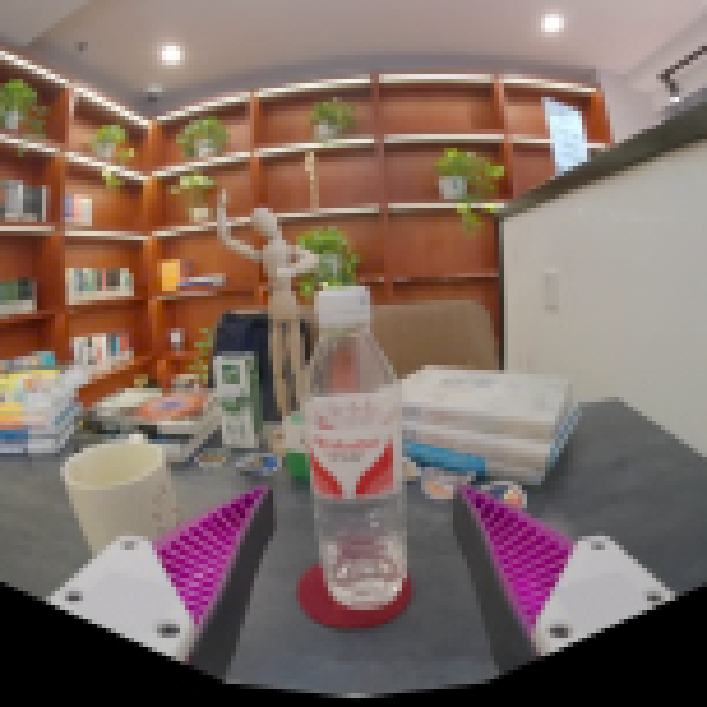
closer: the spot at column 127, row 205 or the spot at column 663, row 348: spot at column 663, row 348
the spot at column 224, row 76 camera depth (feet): 6.8
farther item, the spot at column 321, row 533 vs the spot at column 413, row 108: spot at column 413, row 108
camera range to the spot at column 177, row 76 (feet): 6.4
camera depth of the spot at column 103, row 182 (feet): 6.8
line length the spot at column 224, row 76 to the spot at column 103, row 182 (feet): 3.4
